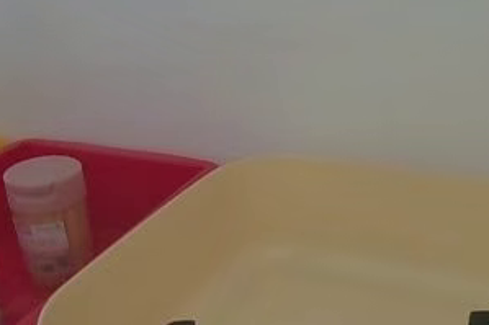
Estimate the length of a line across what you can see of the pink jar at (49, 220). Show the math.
Physical size ~ 4.3 cm
Edges: (16, 227), (85, 213)
Size in pixels = sqrt((85 - 16)**2 + (227 - 213)**2) = 70 px
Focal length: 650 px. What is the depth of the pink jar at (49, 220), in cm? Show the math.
Distance from the camera = focal length * physical size / size in pixels = 650 * 4.3 / 70 = 39.9 cm
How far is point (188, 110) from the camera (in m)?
0.482
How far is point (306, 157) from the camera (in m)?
0.452
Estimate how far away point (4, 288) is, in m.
0.434
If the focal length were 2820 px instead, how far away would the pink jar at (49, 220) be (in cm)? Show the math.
Distance from the camera = focal length * physical size / size in pixels = 2820 * 4.3 / 70 = 173.2 cm
